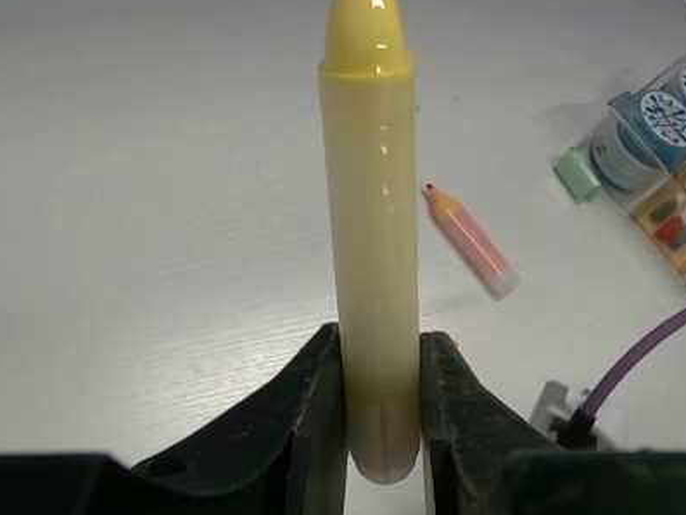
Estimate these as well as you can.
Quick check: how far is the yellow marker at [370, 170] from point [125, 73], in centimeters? Just about 43.8 cm.
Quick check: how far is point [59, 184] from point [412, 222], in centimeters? Just about 38.1 cm.
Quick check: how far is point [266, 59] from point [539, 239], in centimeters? Just about 26.1 cm.
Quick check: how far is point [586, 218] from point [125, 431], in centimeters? Just about 40.0 cm.
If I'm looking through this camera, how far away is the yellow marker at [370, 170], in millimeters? The yellow marker at [370, 170] sits about 102 mm away.
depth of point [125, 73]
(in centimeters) I'd say 49.4 cm.
